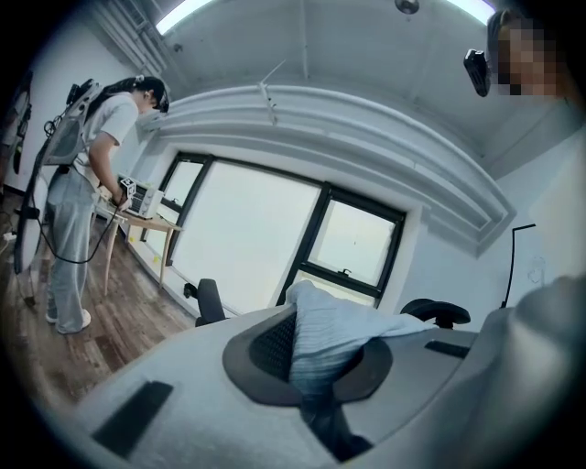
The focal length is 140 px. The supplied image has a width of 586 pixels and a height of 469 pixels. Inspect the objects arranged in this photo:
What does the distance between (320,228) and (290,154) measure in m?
0.774

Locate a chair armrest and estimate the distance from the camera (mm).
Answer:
(208, 299), 412 mm

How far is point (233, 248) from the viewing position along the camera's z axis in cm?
142.4

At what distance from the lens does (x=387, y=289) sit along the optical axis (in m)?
1.111

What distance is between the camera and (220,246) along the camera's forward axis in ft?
4.751

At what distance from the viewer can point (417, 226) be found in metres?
0.981

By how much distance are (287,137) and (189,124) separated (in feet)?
4.784

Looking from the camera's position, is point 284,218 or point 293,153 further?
point 284,218

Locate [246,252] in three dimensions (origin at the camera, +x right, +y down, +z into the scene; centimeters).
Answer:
(-52.8, 18.8, 140.1)

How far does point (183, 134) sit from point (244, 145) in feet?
4.366

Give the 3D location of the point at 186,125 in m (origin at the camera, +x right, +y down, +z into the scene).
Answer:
(-1.546, -1.534, 1.315)

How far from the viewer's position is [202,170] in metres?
1.611

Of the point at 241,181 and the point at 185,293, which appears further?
the point at 241,181

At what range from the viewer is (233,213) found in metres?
1.498

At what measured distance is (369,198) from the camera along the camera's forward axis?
1329 mm

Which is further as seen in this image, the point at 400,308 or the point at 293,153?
the point at 293,153

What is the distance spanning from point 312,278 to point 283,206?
2.628ft

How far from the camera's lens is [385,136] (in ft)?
2.579

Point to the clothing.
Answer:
(330, 332)
